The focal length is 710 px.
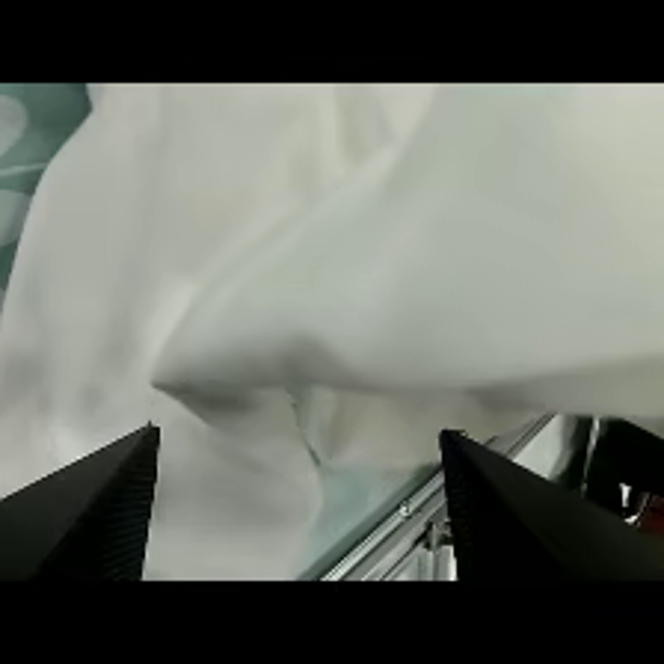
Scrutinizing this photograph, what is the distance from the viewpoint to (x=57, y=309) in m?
0.18

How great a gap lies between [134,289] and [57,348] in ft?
0.09

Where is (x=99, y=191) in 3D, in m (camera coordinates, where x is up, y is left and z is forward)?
(0.038, 0.052, 0.175)

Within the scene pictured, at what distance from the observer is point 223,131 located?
0.20 meters

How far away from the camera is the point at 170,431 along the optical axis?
21.4 cm

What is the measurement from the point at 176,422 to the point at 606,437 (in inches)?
18.26

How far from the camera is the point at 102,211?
177mm

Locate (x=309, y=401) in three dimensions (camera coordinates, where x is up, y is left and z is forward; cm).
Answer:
(-2.1, 0.0, 26.0)

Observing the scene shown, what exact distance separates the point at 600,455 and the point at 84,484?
56.6 cm

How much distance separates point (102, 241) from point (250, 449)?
0.10 m

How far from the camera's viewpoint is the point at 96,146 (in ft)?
0.56

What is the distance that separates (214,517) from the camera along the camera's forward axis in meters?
0.24

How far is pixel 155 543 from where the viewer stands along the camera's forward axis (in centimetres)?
22.1

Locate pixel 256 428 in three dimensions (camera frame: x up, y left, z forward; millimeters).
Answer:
(-29, 18, 244)

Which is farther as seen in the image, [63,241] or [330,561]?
[330,561]

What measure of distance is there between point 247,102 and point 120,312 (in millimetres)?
72

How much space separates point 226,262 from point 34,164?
0.224 ft

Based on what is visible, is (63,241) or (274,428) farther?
(274,428)

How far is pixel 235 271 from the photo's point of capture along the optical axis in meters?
0.22

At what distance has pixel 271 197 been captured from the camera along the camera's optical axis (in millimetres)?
225
